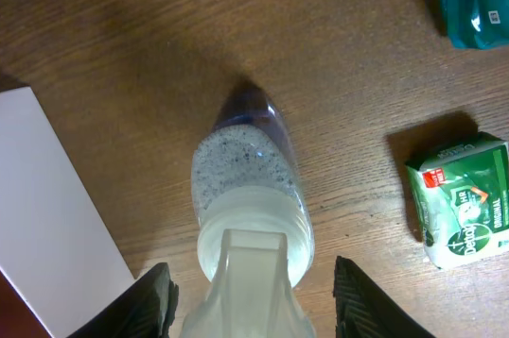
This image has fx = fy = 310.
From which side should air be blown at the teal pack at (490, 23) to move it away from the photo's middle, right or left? left
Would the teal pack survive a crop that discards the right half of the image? no
